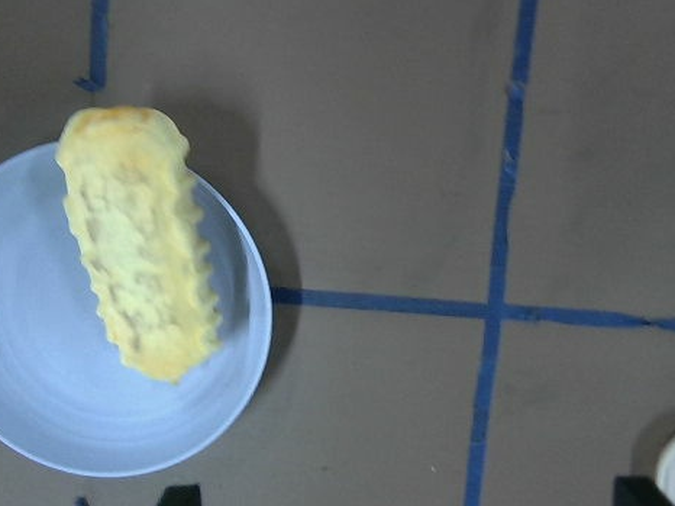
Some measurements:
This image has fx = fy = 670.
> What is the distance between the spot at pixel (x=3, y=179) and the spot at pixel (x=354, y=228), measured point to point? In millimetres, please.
201 mm
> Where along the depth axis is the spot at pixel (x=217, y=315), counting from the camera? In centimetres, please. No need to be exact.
38 cm
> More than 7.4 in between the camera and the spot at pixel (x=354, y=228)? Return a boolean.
True
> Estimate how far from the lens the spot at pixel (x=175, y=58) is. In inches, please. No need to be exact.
15 in
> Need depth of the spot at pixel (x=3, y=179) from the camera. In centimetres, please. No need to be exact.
39 cm
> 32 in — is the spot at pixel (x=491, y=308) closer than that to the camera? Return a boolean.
True
